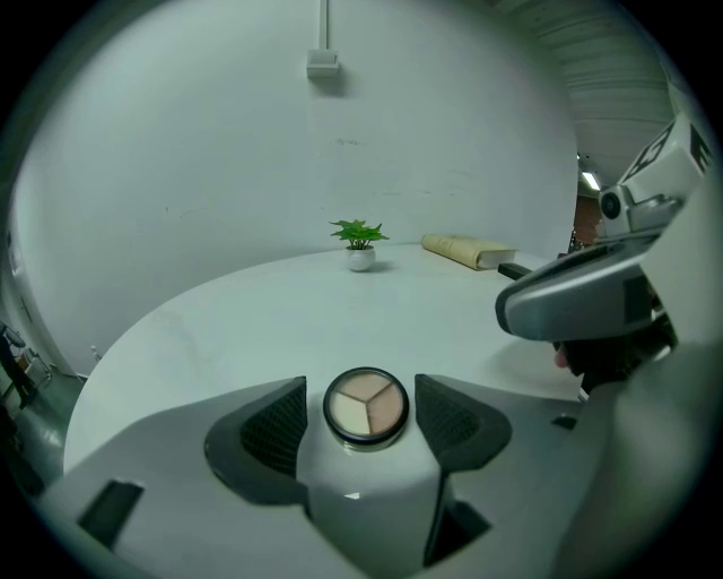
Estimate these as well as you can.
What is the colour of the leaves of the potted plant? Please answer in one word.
Green
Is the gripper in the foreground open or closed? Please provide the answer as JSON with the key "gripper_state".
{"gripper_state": "open"}
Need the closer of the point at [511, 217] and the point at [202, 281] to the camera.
the point at [202, 281]
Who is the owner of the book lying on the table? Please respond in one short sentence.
The owner of the book cannot be determined from the photo.
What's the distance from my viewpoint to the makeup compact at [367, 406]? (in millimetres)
81 mm
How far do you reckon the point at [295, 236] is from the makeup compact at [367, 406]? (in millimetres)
507 mm
